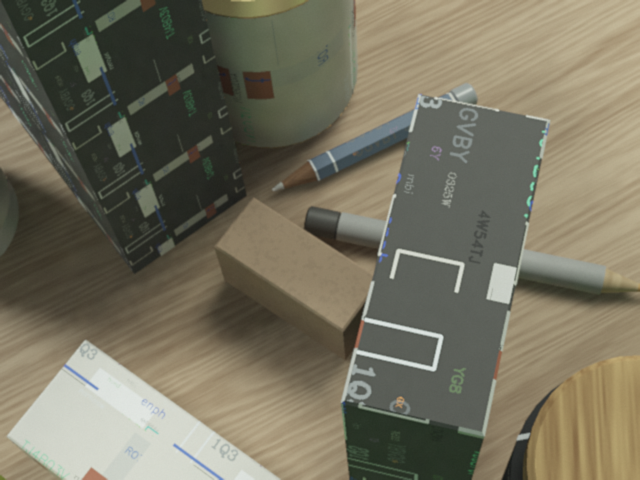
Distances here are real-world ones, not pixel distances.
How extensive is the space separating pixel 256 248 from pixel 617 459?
18.4 cm

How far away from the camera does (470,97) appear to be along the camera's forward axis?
1.799ft

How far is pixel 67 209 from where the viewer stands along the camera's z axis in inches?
21.54

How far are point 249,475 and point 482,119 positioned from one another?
176 mm

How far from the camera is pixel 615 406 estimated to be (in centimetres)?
36.2

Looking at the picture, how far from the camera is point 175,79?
0.435 m

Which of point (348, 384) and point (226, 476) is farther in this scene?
point (226, 476)

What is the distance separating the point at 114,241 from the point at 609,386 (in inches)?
8.92

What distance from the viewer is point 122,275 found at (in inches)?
21.05

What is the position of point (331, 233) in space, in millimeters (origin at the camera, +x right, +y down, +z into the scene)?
(5, -3, 528)

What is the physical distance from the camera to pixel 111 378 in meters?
0.482

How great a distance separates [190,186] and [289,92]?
2.09 inches

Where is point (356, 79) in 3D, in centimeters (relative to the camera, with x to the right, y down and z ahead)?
(1.6, -6.8, 55.7)

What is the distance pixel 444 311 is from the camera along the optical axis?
13.09 inches

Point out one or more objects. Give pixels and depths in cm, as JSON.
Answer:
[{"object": "pencil", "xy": [366, 144], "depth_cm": 54.2}]

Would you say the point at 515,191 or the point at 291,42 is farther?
the point at 291,42

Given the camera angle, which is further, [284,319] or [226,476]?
[284,319]

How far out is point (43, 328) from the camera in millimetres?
527
